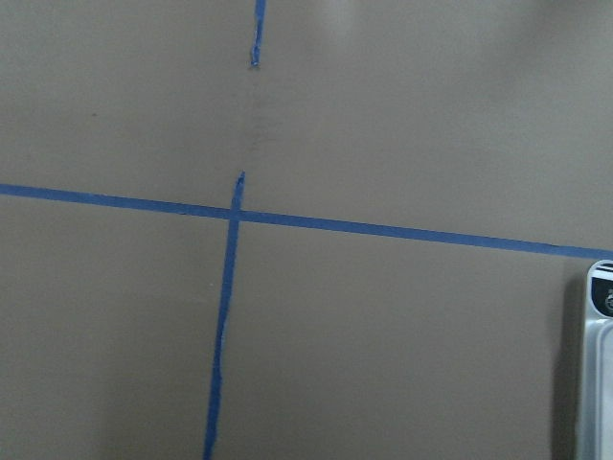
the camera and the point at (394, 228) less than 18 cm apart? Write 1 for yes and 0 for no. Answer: 0
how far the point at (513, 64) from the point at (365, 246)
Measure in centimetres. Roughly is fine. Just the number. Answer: 24
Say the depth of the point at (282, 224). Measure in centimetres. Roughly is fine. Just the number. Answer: 42
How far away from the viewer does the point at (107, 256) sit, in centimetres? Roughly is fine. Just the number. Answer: 41
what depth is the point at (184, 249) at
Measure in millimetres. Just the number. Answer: 409
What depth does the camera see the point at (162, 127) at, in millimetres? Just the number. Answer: 425
